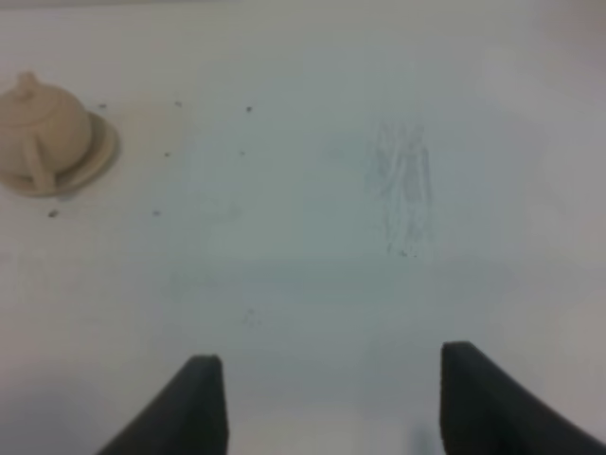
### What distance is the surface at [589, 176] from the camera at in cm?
Around 48.5 cm.

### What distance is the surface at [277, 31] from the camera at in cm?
Around 61.8 cm.

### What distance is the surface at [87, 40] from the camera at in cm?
Around 60.6 cm.

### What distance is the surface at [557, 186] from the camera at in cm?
Around 47.8 cm.

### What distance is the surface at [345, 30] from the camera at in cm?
Around 61.8 cm.

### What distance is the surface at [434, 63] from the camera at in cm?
Around 58.0 cm.

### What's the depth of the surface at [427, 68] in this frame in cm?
Around 57.6 cm.

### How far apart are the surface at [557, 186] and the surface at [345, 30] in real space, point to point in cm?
Around 27.9 cm.

